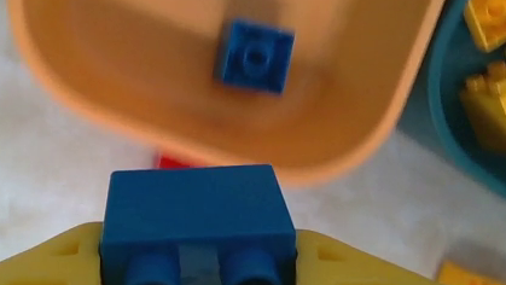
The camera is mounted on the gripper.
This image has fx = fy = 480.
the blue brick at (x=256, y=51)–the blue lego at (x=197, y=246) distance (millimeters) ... 165
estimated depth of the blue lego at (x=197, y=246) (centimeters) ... 7
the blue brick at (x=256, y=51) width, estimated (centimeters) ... 3
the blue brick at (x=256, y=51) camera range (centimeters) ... 23
